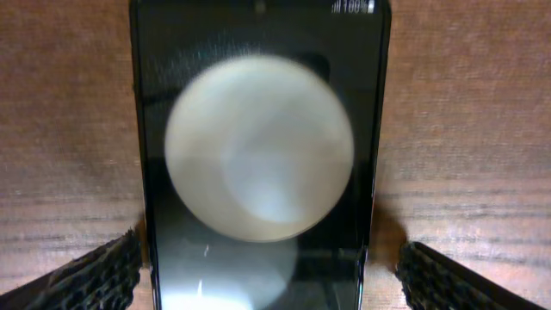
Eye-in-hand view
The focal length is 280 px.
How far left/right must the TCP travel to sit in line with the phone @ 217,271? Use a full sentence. Centering the tool tip on the phone @ 217,271 calls for a sideways translation of 0.020 m to the left.
